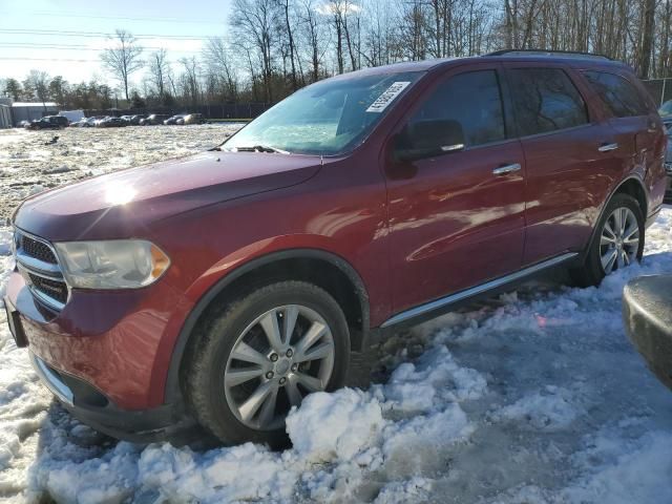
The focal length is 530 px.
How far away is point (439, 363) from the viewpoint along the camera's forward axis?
3121 millimetres

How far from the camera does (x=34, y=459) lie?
8.30ft

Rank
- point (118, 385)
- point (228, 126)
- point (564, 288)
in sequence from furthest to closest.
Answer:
point (228, 126) > point (564, 288) > point (118, 385)

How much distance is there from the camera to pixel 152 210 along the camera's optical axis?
7.19 ft

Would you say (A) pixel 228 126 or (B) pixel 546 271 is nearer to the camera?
(B) pixel 546 271

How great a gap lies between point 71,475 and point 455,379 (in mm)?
1981

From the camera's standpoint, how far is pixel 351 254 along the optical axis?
261cm

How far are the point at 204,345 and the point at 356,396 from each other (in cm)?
85

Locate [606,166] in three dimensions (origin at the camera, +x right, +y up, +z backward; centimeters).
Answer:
(208, 66, -404)

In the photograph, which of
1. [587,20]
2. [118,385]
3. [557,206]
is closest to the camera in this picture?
[118,385]

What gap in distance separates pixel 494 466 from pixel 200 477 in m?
1.29

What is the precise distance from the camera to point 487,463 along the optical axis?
2373 mm

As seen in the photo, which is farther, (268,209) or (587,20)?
(587,20)

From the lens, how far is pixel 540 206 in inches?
140

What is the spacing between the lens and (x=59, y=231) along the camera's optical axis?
7.14 ft

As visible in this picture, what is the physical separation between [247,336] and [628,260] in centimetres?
371

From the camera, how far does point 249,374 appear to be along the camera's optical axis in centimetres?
240

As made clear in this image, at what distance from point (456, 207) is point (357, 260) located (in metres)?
0.76

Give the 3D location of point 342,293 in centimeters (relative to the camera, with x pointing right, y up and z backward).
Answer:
(4, -22, -276)

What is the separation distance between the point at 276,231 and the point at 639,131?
143 inches

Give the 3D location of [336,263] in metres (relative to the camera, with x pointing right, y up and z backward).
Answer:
(0.00, -0.05, -2.56)

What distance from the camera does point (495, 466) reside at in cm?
235
